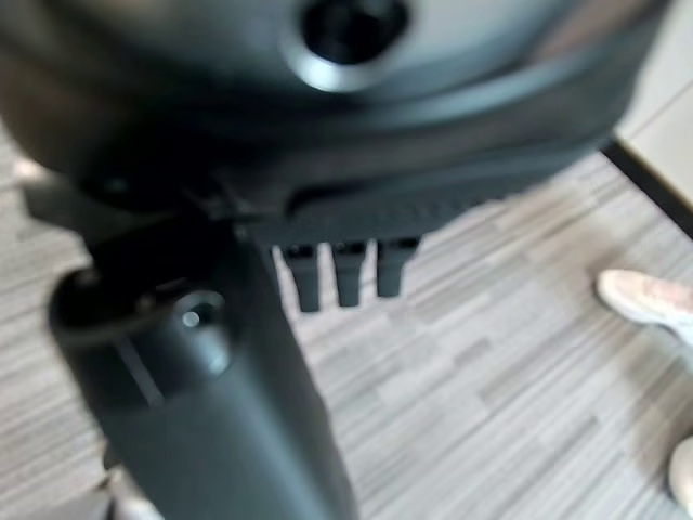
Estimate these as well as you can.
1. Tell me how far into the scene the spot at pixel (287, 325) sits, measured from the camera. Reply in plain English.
The estimated depth of the spot at pixel (287, 325) from the camera is 9.0 cm.
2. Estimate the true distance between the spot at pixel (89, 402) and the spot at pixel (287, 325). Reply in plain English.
The spot at pixel (287, 325) lies at a distance from the spot at pixel (89, 402) of about 4.4 cm.
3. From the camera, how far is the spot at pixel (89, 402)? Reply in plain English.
Along the camera's viewing axis, the spot at pixel (89, 402) is 6.3 cm out.
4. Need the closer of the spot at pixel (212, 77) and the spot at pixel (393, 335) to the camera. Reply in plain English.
Measured from the camera, the closer of the spot at pixel (212, 77) and the spot at pixel (393, 335) is the spot at pixel (212, 77).
